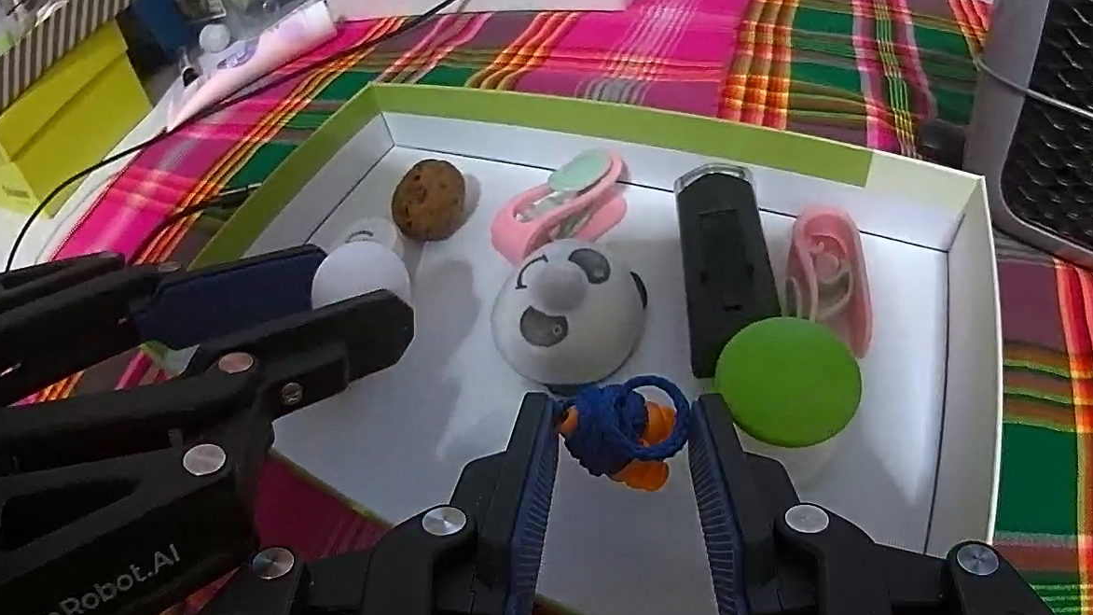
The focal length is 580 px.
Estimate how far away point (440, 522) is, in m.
0.08
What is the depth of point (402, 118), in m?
0.23
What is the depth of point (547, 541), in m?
0.13
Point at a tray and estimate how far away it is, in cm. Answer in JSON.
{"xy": [966, 387], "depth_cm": 12.7}
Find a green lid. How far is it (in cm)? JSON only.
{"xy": [787, 395], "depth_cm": 11.9}
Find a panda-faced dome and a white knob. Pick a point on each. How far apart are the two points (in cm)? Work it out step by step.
Panda-faced dome: at (570, 316), depth ≈ 15.2 cm
White knob: at (361, 276), depth ≈ 12.5 cm
Offset across the image ≈ 4.9 cm
Depth offset = 15.2 - 12.5 = 2.7 cm
Distance = √(offset across the image² + depth offset²) = √(4.9² + 2.7²) = 5.6 cm
